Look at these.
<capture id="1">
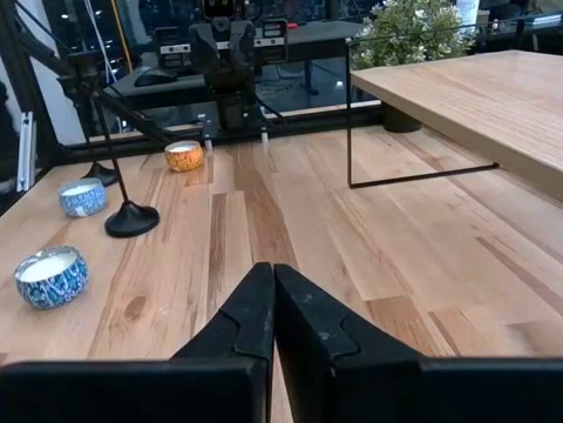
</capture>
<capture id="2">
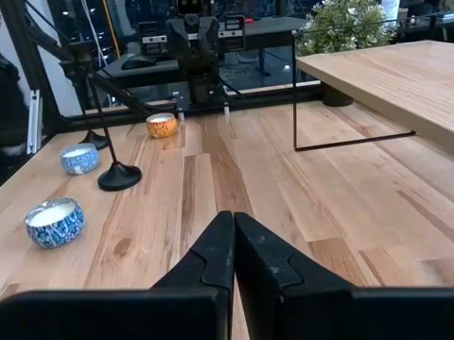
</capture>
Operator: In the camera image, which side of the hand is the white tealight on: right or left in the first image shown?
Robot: Left
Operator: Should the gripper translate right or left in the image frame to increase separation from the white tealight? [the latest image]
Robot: Right
